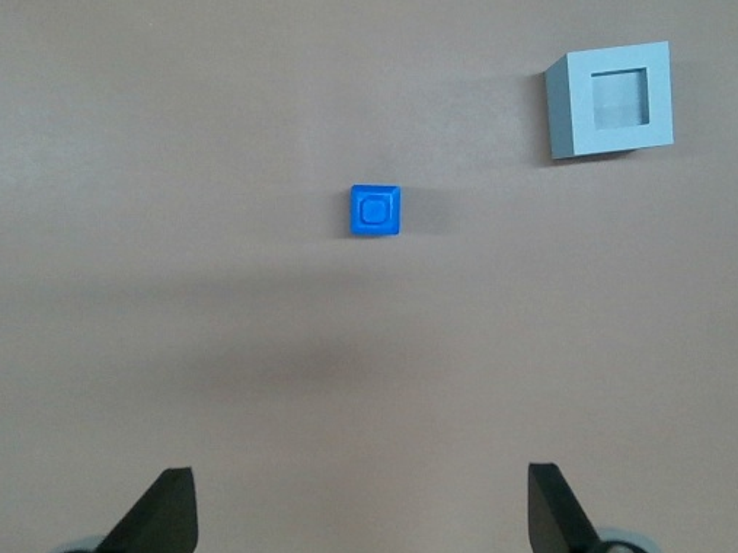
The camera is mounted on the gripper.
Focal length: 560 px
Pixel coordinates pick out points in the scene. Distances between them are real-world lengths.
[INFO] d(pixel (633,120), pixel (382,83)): 25 cm
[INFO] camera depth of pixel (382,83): 57 cm
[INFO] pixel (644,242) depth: 58 cm
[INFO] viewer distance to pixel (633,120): 49 cm
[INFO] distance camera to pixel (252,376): 62 cm
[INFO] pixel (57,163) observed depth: 61 cm
